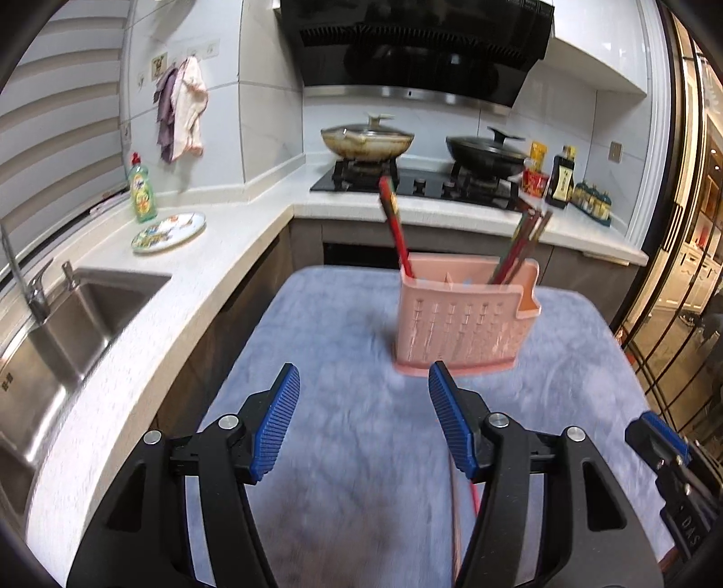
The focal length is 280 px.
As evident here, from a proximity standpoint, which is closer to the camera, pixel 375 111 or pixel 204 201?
pixel 204 201

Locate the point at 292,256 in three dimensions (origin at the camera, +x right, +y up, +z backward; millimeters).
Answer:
(-211, 112, -819)

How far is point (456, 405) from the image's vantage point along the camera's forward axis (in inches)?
3.38

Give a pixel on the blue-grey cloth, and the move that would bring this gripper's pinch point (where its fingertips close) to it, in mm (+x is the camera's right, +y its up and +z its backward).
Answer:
(344, 452), offset (-20, -139, -137)

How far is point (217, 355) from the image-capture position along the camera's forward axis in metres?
0.43

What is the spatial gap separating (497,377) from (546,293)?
0.29 metres

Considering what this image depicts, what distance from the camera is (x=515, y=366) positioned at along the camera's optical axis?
35.9 centimetres

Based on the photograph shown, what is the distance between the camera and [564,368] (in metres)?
0.34

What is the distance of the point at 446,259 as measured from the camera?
324 millimetres

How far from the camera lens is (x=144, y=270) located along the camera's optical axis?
1.403 feet

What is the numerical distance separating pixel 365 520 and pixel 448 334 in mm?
227

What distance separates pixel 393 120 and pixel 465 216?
0.66m

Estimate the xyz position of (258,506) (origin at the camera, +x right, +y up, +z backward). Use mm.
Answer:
(-106, -217, -207)

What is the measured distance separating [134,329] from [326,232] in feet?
1.84

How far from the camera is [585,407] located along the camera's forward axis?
0.923ft

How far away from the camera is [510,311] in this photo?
290mm

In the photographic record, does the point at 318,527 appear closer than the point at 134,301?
Yes

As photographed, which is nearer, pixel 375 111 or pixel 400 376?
pixel 400 376
